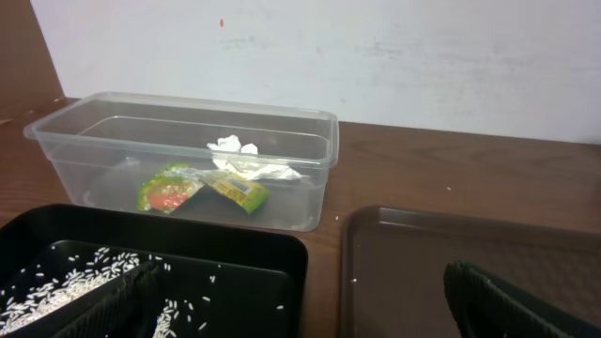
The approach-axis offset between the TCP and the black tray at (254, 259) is 15.3 centimeters.
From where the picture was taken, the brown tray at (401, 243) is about 33.6 centimeters away.
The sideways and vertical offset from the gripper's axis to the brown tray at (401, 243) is 11.0 centimeters right and 14.9 centimeters down.
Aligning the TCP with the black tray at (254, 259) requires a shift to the left.
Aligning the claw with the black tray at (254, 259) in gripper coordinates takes 4.6 centimeters left and 13.3 centimeters down.
